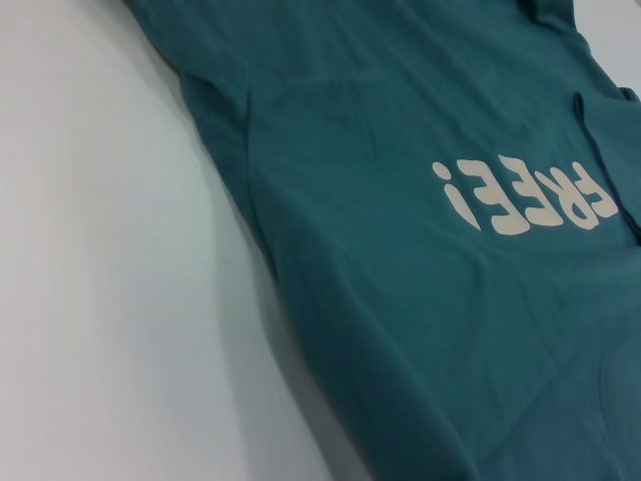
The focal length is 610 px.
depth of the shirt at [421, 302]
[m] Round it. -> The shirt at [421, 302] sits about 0.26 metres away.
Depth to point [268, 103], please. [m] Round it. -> I'd estimate 0.30 metres.
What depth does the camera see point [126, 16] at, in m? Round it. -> Roughly 0.29 metres.
